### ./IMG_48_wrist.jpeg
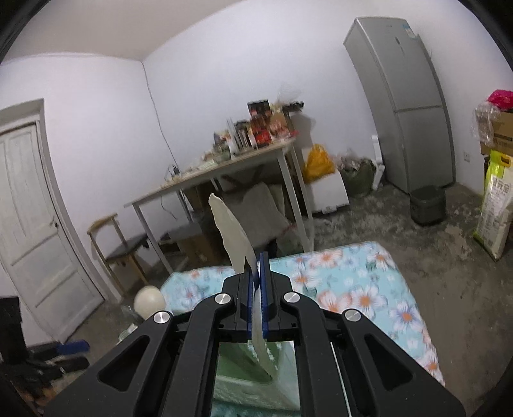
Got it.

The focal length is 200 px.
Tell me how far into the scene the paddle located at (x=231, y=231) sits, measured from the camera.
0.12 metres
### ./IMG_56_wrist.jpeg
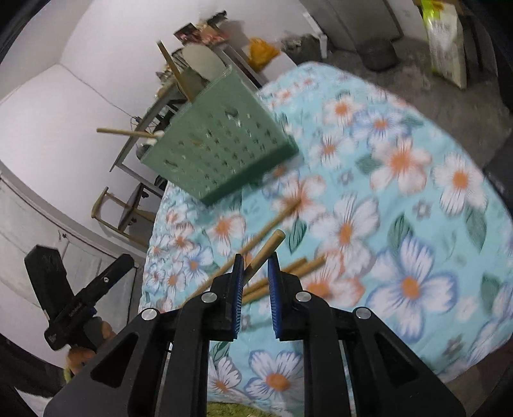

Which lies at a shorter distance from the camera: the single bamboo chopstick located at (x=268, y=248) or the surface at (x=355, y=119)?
The single bamboo chopstick located at (x=268, y=248)
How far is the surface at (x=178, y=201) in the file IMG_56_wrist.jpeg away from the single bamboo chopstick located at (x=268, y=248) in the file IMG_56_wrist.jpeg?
0.35 metres
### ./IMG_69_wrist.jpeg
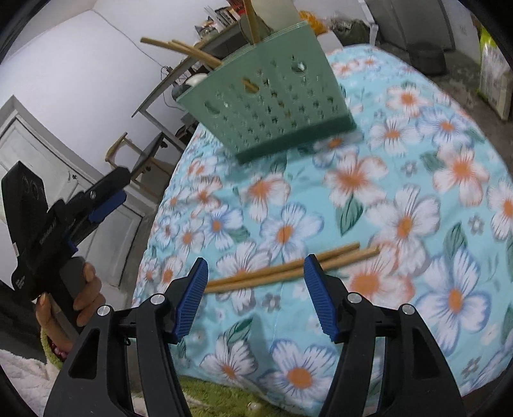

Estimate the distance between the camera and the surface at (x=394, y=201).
0.14 metres
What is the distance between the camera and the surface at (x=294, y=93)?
0.19 metres
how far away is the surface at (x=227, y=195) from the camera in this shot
0.27 metres
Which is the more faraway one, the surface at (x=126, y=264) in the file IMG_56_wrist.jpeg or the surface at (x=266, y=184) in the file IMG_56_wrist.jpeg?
The surface at (x=266, y=184) in the file IMG_56_wrist.jpeg
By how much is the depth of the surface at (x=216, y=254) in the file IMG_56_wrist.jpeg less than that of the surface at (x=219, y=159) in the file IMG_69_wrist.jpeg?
0.07 metres
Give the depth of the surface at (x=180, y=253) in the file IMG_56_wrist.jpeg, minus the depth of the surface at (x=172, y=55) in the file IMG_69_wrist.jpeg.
-1.42 metres
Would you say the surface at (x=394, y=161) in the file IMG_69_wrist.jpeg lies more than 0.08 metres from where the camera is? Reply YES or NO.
YES
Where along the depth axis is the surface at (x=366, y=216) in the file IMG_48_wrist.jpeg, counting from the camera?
1.40 metres
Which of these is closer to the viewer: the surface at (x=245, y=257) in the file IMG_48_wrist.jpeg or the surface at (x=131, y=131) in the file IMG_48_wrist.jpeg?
The surface at (x=245, y=257) in the file IMG_48_wrist.jpeg
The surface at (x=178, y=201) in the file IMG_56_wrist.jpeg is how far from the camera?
0.41 metres
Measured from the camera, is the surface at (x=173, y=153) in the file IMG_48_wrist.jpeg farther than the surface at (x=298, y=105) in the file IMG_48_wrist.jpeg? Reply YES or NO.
YES
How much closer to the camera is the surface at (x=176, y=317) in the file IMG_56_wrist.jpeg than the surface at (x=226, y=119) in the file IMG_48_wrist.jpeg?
2.04 metres
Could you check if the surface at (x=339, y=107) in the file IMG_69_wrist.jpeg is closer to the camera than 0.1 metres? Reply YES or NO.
NO
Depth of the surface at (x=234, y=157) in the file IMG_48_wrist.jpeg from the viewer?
1.35 metres
